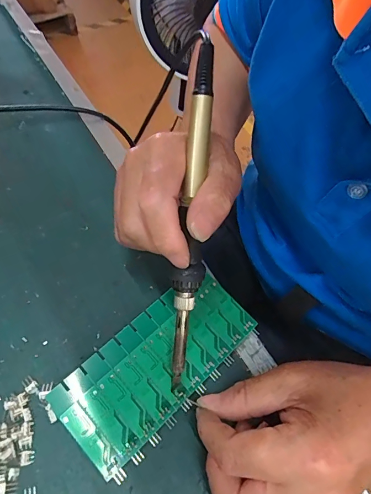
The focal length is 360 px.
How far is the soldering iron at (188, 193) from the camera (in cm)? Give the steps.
Opposite edges: (200, 29), (186, 350)
Real size parallel to the image plane ≈ 19.6 cm
Size in pixels = √((200 − 186)² + (350 − 29)²) = 321 px
Depth = focal length × real size / size in pixels = 360 × 19.6 / 321 = 22.0 cm
